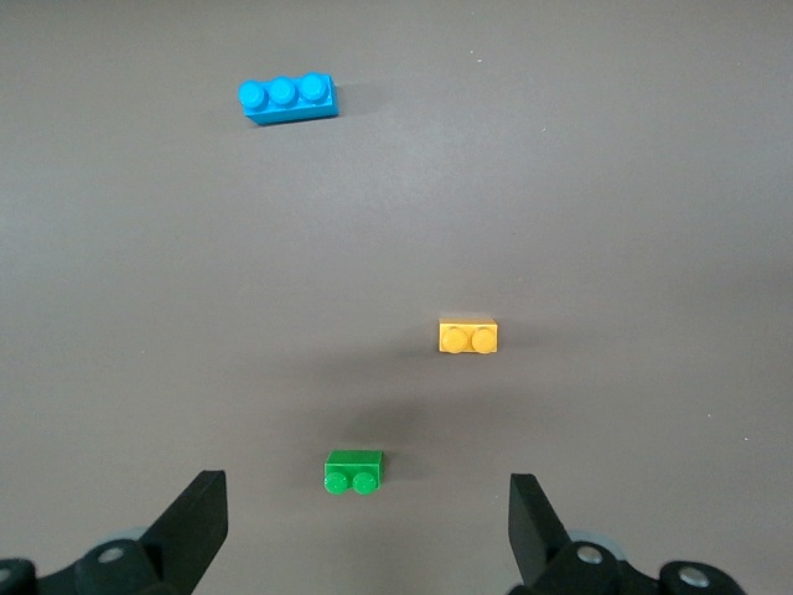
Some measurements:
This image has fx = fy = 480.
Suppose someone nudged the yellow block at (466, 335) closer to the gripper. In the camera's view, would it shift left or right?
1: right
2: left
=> 2
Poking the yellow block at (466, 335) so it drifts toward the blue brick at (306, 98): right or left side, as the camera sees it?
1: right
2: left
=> 1
